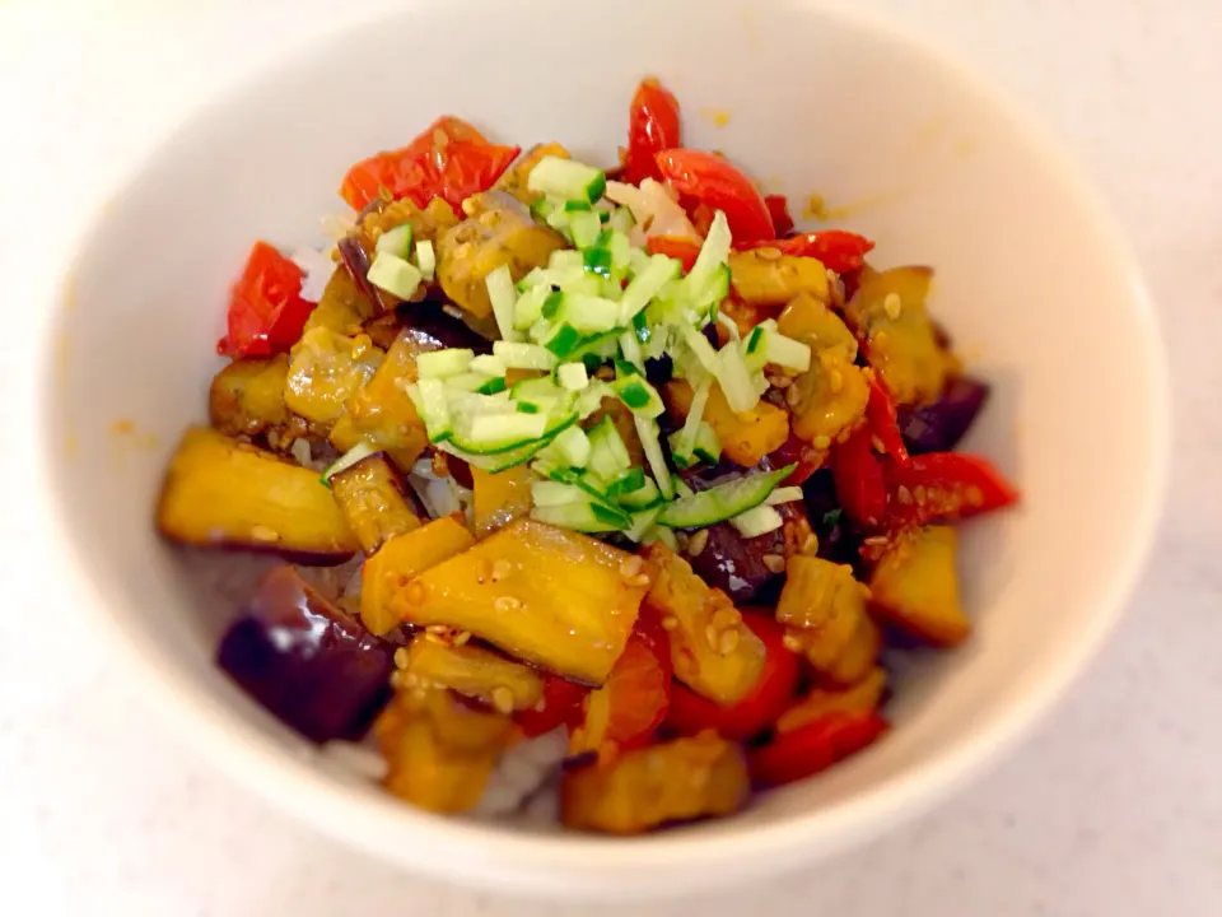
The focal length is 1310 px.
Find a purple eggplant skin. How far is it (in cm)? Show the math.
Position in the image: (307, 660)
Endpoints: (246, 605), (373, 717)
Apparent span = √((373 − 246)² + (717 − 605)²) = 169 px
Real span ≈ 2.1 cm
Depth = focal length × real span ÷ apparent span = 1310 × 2.1 ÷ 169 = 16.3 cm
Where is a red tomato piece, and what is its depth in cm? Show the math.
Position in the image: (430, 167)
Endpoints: (340, 187), (519, 148)
Apparent span = √((519 − 340)² + (187 − 148)²) = 183 px
Real span ≈ 2.8 cm
Depth = focal length × real span ÷ apparent span = 1310 × 2.8 ÷ 183 = 20.0 cm
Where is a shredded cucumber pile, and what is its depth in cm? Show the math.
Position in the image: (588, 340)
Endpoints: (409, 241), (749, 535)
Apparent span = √((749 − 409)² + (535 − 241)²) = 449 px
Real span ≈ 5.8 cm
Depth = focal length × real span ÷ apparent span = 1310 × 5.8 ÷ 449 = 16.9 cm
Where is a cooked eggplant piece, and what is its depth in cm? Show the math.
Position in the image: (533, 599)
Endpoints: (399, 589), (638, 609)
Apparent span = √((638 − 399)² + (609 − 589)²) = 240 px
Real span ≈ 2.9 cm
Depth = focal length × real span ÷ apparent span = 1310 × 2.9 ÷ 240 = 15.8 cm
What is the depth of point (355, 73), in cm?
19.3
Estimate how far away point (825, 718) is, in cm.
16.3
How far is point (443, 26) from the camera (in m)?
0.194
